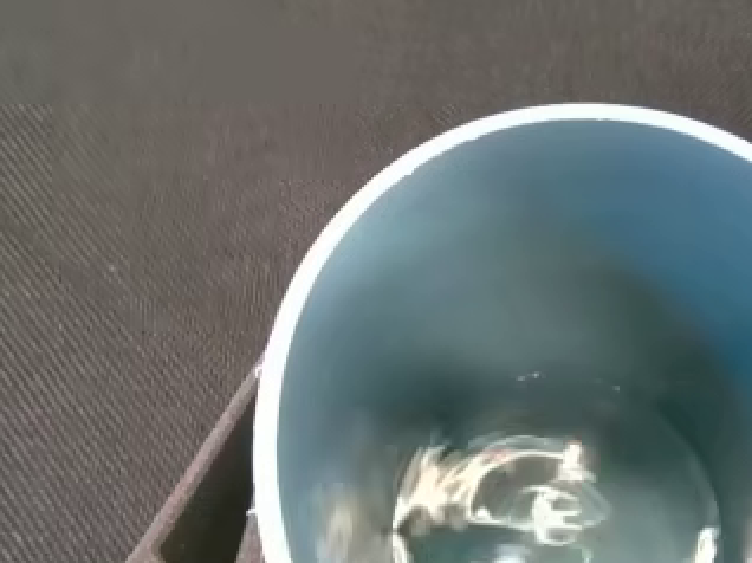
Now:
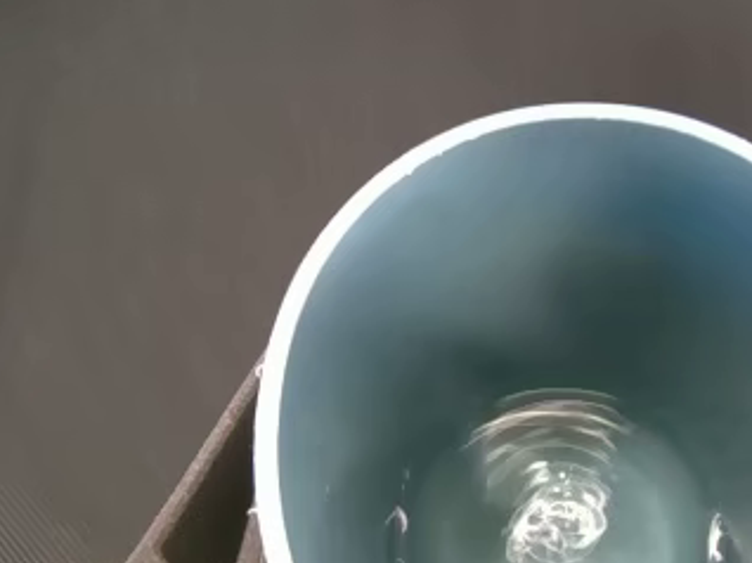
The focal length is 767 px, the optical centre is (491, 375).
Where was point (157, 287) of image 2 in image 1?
[88, 7]
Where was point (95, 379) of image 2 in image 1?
[3, 88]
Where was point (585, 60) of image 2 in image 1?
out of view
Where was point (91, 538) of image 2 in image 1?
out of view
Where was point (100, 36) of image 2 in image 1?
out of view
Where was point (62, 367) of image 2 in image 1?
out of view
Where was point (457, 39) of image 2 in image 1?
out of view
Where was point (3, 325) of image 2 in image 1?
out of view
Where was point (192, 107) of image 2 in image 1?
out of view
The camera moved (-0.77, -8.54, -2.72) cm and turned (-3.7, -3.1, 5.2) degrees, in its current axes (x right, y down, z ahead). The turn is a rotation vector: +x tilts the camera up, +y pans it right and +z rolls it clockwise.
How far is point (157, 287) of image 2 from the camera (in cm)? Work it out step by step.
Same point in image 1: (88, 7)
Lens distortion: small
Without the rotation = (88, 7) rotated by (3.7, 3.1, -5.2) degrees = (94, -8)
Disparity in y = -8 - 287 = -295 px
Pixels from centre = -8 - 375 = -383 px
Depth = (focal length · move down - pixels from centre · move ahead) / disparity = (767 · (-8.54) - (-383) · (-2.72)) / (-295) = (-6550.18 - 1041.76) / (-295) = -7591.94 / (-295) = 25.7 cm
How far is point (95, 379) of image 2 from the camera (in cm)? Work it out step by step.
Same point in image 1: (3, 88)
Lens distortion: small
Without the rotation = (3, 88) rotated by (3.7, 3.1, -5.2) degrees = (23, 85)
Disparity in y = 85 - 379 = -294 px
Pixels from centre = 85 - 375 = -290 px
Depth = (focal length · move down - pixels from centre · move ahead) / disparity = (767 · (-8.54) - (-290) · (-2.72)) / (-294) = (-6550.18 - 788.8) / (-294) = -7338.98 / (-294) = 25.0 cm
